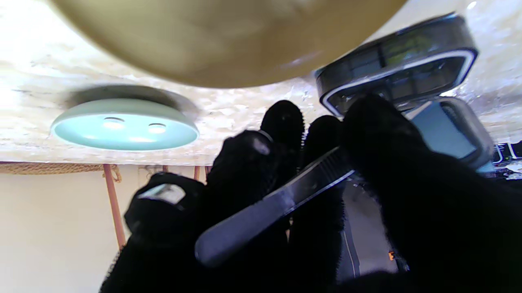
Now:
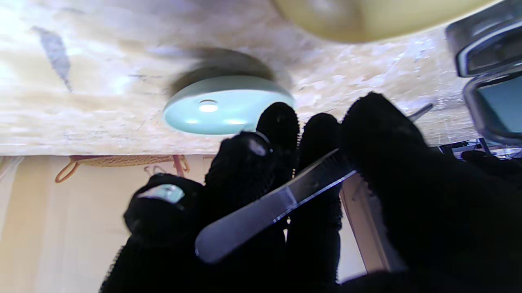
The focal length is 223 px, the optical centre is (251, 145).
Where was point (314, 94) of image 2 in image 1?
[226, 118]
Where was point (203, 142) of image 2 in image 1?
[131, 154]
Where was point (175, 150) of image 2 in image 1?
[103, 160]
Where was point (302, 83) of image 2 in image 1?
[208, 109]
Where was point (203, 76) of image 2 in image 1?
[98, 96]
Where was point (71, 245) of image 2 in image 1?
out of view
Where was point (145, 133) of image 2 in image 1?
[58, 142]
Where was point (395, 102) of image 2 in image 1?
hidden
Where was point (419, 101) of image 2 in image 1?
hidden
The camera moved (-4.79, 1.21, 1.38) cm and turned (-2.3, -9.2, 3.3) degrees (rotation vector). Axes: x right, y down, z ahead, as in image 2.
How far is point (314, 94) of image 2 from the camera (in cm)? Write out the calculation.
In image 1: (226, 118)
Lens distortion: small
Corrected for the turn = (226, 118) rotated by (2.3, 9.2, -3.3) degrees = (260, 109)
Shift in x = 260 - 314 = -54 px
Pixels from centre = 260 - 251 = 9 px
Depth = (focal length × move right - pixels from centre × move ahead) / shift = (223 × (-4.79) - 9 × 1.38) / (-54) = (-1068.17 - 12.42) / (-54) = -1080.59 / (-54) = 20.0 cm
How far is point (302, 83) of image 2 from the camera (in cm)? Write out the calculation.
In image 1: (208, 109)
Lens distortion: small
Corrected for the turn = (208, 109) rotated by (2.3, 9.2, -3.3) degrees = (242, 102)
Shift in x = 242 - 302 = -60 px
Pixels from centre = 242 - 251 = -9 px
Depth = (focal length × move right - pixels from centre × move ahead) / shift = (223 × (-4.79) - (-9) × 1.38) / (-60) = (-1068.17 - (-12.42)) / (-60) = -1055.75 / (-60) = 17.6 cm
